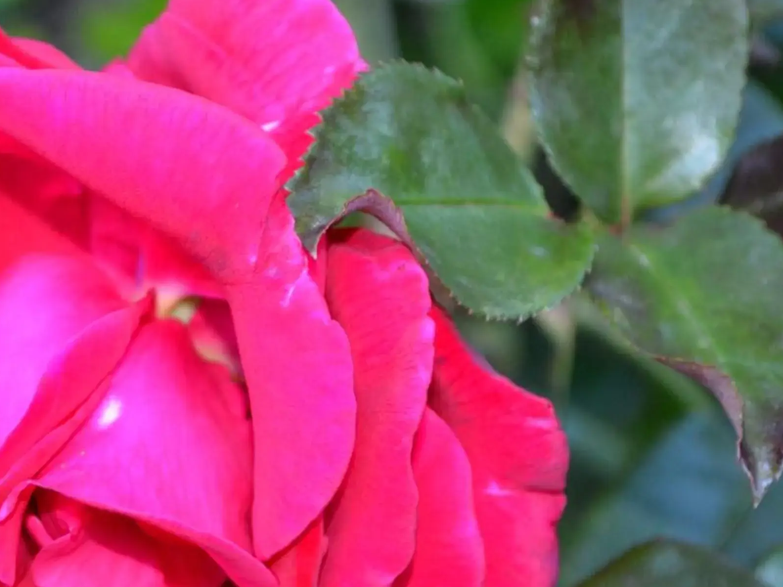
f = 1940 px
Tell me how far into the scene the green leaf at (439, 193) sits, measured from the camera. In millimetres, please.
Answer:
223
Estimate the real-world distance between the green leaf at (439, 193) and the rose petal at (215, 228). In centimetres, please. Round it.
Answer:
3
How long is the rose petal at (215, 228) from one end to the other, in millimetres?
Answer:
50
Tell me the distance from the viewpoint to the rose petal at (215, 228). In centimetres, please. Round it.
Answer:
20
